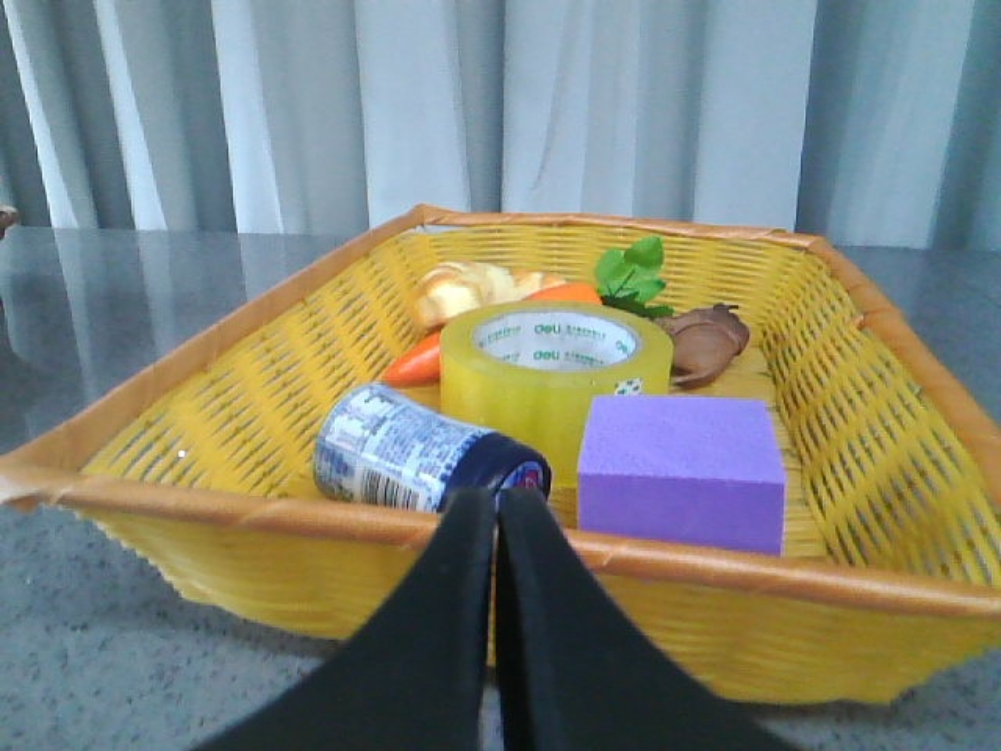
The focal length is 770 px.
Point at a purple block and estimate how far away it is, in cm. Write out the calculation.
Pixel: (673, 468)
Edge pixels: (578, 467), (785, 477)
Apparent span = sqrt((785 - 578)**2 + (477 - 467)**2) = 207 px
Physical span ~ 6.1 cm
Depth = focal length * physical span / apparent span = 770 * 6.1 / 207 = 22.7 cm
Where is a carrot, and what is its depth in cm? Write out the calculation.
Pixel: (418, 366)
Edge pixels: (407, 350), (432, 382)
Apparent span = sqrt((432 - 407)**2 + (382 - 350)**2) = 41 px
Physical span ~ 2.3 cm
Depth = focal length * physical span / apparent span = 770 * 2.3 / 41 = 43.2 cm
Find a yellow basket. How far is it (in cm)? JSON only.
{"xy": [185, 462], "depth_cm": 27.3}
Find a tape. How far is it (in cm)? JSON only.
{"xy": [571, 351], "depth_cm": 40.6}
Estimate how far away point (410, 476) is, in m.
0.273
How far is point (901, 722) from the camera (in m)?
0.238
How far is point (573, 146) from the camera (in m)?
0.704
